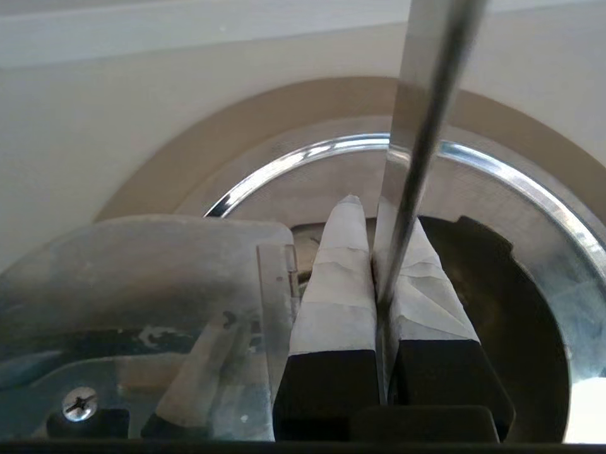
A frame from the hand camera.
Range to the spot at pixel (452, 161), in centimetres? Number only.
21.8
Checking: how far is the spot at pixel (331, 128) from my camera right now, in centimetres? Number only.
22.1
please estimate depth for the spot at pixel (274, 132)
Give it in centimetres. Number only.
22.1
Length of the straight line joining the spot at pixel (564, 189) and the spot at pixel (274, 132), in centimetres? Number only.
15.9
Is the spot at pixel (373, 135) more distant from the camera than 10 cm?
Yes
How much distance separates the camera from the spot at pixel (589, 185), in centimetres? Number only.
21.3
